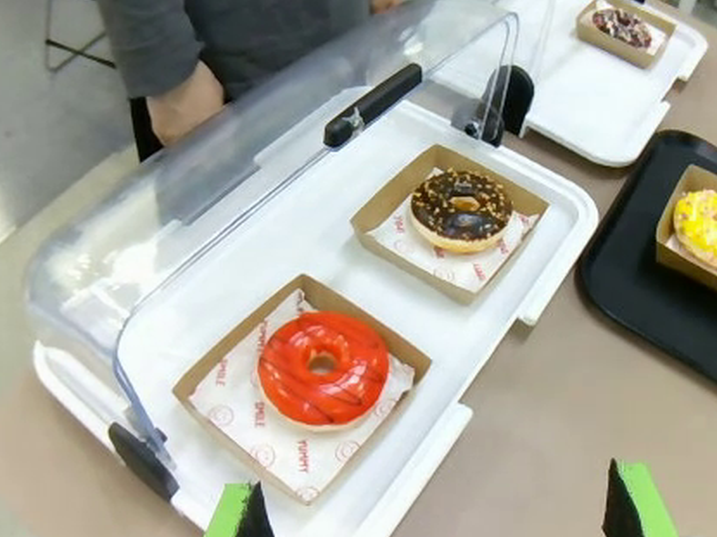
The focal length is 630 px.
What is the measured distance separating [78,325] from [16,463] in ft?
0.70

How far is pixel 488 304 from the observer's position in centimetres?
51.5

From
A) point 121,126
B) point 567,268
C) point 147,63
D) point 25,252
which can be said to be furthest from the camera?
point 121,126

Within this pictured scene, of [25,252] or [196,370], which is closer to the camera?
[196,370]

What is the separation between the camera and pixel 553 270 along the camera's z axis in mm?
527

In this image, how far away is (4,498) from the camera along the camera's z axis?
0.40m

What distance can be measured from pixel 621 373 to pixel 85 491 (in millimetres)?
437

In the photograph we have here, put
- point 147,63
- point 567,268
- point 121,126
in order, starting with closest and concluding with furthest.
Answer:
point 567,268, point 147,63, point 121,126

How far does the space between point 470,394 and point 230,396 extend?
7.22 inches

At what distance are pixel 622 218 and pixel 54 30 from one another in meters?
2.63

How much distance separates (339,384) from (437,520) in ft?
0.39

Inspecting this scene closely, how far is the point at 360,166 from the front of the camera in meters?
0.61

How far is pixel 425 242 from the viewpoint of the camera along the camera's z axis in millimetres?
551

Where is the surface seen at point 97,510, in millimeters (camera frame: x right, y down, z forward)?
(-191, 171, 403)

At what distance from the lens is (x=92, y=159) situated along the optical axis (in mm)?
1925

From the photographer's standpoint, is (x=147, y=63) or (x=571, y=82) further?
(x=571, y=82)

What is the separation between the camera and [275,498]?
1.331ft

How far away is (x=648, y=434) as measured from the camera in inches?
17.95

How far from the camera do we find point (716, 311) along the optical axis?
54.2 cm

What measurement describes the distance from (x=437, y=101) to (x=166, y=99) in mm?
302

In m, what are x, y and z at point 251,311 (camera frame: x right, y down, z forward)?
(-0.087, 0.034, 0.500)

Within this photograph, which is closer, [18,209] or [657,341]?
[657,341]

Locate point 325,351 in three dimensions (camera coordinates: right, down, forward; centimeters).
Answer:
(-2.4, 6.0, 45.1)
